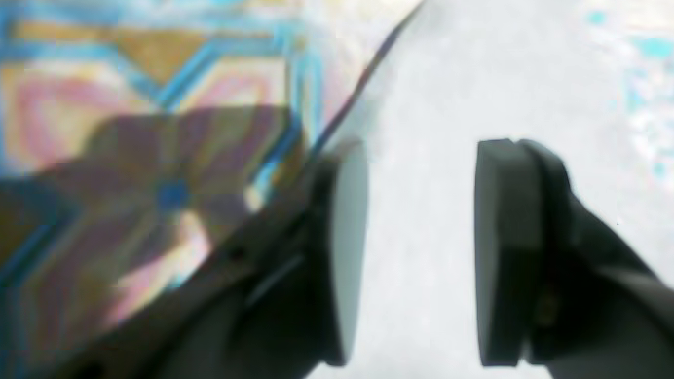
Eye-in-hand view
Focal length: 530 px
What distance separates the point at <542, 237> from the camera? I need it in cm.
8.1 cm
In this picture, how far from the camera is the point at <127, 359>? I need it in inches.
2.6 in
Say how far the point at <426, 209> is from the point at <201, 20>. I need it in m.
0.097 m
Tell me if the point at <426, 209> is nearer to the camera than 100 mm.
No
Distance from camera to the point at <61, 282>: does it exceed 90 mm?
Yes
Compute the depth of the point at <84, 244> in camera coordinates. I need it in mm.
139 mm
